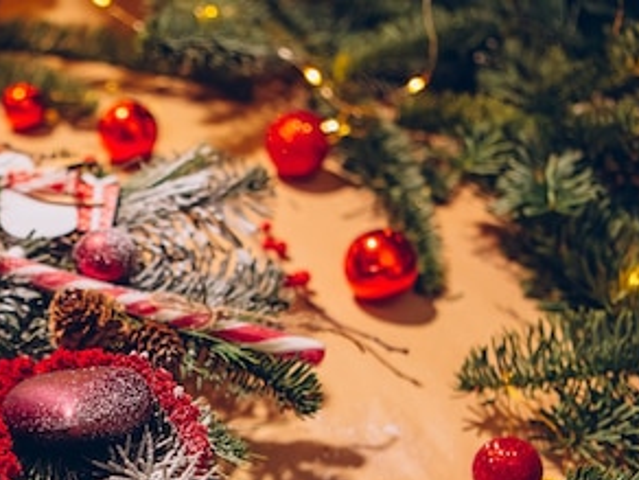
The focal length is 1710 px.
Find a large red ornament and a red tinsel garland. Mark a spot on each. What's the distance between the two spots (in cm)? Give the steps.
Large red ornament: pixel (77, 406), depth ≈ 64.9 cm
Red tinsel garland: pixel (12, 472), depth ≈ 65.3 cm
Difference in the image plane ≈ 3.6 cm
Depth difference = 65.3 - 64.9 = 0.4 cm
Total distance = sqrt(difference in the image plane^2 + depth difference^2) = sqrt(3.6^2 + 0.4^2) = 3.6 cm
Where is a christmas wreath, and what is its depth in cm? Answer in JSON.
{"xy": [27, 402], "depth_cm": 65.5}
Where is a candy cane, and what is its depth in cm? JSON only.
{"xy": [114, 292], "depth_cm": 72.2}
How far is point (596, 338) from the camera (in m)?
0.754
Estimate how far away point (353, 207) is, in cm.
88.1
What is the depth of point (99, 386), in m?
0.655
